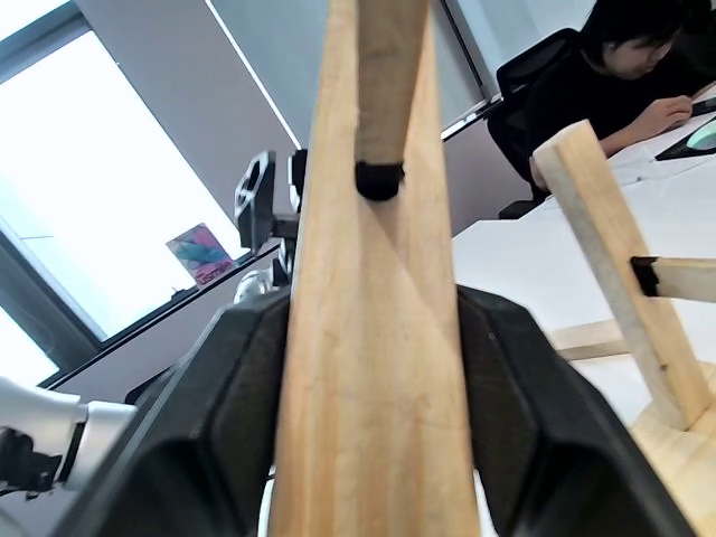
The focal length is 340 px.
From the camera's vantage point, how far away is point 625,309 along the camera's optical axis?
0.221 metres

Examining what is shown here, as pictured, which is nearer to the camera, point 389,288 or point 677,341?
point 389,288

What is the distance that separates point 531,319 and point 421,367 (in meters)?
0.025

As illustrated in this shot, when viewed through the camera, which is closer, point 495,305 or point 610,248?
point 495,305

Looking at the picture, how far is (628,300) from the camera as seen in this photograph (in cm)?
21.6

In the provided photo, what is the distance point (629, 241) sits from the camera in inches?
8.26

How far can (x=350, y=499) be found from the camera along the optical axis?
66 millimetres

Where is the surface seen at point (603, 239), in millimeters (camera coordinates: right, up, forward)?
(146, 28, 206)

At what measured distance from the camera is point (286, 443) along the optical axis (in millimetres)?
70

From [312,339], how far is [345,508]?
33 millimetres

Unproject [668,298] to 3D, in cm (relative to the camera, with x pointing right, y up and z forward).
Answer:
(18.2, -0.7, 20.1)

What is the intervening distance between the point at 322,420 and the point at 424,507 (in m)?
0.026

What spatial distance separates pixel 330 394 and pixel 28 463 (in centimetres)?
35.8

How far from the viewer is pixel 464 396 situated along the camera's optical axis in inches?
2.88

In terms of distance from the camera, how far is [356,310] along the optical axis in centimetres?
7.7

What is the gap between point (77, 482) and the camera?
0.956 ft

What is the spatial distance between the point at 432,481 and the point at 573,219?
0.206 m

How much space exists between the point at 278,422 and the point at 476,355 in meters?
0.045

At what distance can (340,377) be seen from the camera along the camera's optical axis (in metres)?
0.072

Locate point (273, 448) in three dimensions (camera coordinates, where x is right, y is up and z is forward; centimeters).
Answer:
(-1.9, -3.5, 7.3)

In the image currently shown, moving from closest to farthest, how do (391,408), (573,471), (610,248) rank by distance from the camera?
(573,471), (391,408), (610,248)

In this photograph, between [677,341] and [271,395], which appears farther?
[677,341]

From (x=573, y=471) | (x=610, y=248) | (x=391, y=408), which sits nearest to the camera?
(x=573, y=471)
